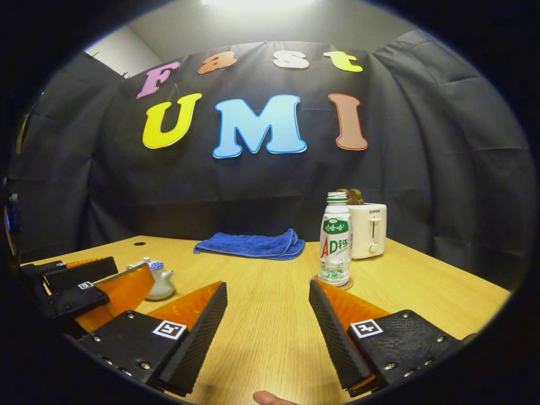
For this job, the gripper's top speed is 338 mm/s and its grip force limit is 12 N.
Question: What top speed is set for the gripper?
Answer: The gripper's top speed is set to 338 mm/s.

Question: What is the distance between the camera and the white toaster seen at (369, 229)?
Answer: 407mm.

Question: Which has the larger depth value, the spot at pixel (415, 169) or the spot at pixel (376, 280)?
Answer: The spot at pixel (415, 169).

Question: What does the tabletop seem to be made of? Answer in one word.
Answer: Wood

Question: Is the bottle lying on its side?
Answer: No, the bottle is standing upright.

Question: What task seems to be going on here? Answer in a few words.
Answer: Handling tabletop objects with a gripper

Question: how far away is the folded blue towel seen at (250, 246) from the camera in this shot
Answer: 528mm.

